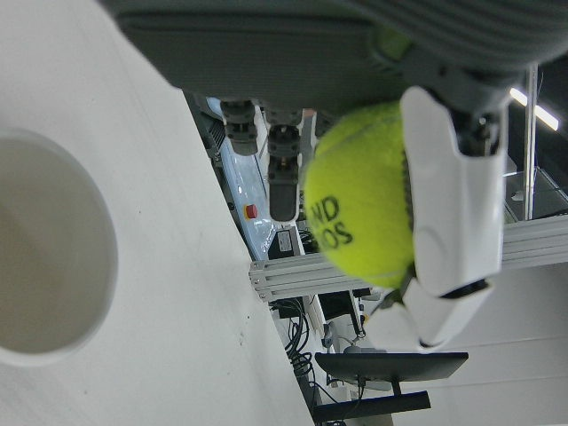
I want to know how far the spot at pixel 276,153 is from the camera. 20.7 centimetres
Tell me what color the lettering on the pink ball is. The ball is yellow-green; its lettering is black.
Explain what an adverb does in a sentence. An adverb modifies a verb, an adjective, another adverb or a whole clause, often telling how, when or where.
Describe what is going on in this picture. A robotic hand with dark and white fingers is gripping a yellow-green ball above a white surface. A round white container with an open top sits on the left. In the background there are metal rails, cables, a dark screen and other equipment.
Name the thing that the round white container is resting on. The white tabletop
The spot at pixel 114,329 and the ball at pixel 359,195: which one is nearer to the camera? The ball at pixel 359,195
